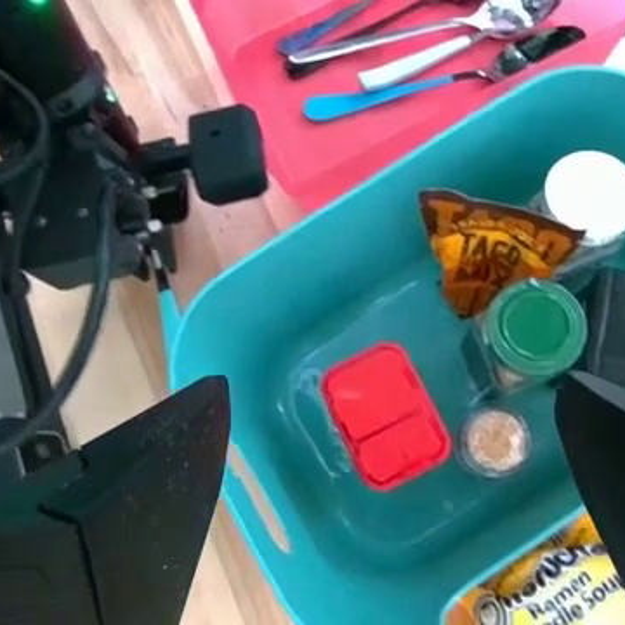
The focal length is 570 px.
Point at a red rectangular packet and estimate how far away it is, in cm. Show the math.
Position in the image: (382, 417)
Opposite edges: (354, 357), (414, 476)
Span in pixels = sqrt((414 - 354)^2 + (476 - 357)^2) = 133 px
Actual span ≈ 6.5 cm
Distance = focal length * actual span / span in pixels = 570 * 6.5 / 133 = 27.9 cm
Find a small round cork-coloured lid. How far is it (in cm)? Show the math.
Position in the image: (497, 441)
Opposite edges: (460, 442), (530, 442)
Span in pixels = 530 - 460 = 70 px
Actual span ≈ 3.6 cm
Distance = focal length * actual span / span in pixels = 570 * 3.6 / 70 = 29.3 cm
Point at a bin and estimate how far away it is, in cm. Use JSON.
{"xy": [235, 304], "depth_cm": 29.0}
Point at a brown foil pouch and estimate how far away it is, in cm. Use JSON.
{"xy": [485, 252], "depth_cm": 30.5}
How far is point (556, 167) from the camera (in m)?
0.277
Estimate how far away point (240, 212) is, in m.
0.411
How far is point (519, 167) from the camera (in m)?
0.334
